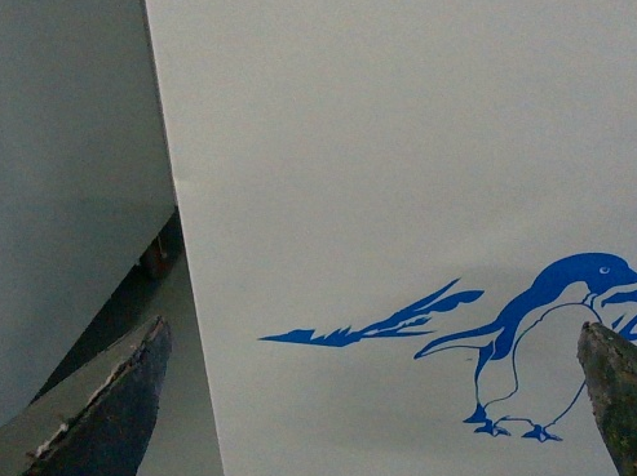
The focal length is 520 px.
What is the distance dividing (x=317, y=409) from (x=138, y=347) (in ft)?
0.746

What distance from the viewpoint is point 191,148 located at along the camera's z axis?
220 mm

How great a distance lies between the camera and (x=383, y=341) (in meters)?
0.263

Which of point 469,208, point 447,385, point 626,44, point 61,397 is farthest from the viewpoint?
point 447,385

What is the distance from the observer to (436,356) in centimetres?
26.3

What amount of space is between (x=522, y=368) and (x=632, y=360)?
186mm

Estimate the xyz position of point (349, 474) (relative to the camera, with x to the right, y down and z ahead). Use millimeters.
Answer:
(20, 149, 326)

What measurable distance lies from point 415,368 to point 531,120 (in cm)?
13.9

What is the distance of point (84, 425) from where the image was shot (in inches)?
2.84

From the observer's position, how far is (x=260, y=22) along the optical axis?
0.188m

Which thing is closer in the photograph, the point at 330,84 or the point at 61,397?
the point at 61,397

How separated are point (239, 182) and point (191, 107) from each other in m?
0.037

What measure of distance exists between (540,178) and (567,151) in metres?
0.015

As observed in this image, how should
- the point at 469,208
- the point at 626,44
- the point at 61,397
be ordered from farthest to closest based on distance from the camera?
the point at 469,208
the point at 626,44
the point at 61,397

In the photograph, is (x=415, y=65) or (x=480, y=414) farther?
(x=480, y=414)

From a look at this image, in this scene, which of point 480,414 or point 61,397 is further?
point 480,414

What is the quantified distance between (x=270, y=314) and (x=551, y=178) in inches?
5.74

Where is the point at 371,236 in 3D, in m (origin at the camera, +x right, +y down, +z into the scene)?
(0.024, -0.001, 0.232)

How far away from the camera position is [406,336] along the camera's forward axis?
259 mm

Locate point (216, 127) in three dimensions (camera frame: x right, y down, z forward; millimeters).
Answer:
(-42, -46, 213)

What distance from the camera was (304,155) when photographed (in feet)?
0.705

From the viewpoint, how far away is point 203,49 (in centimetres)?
19.6

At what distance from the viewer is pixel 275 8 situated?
185 millimetres
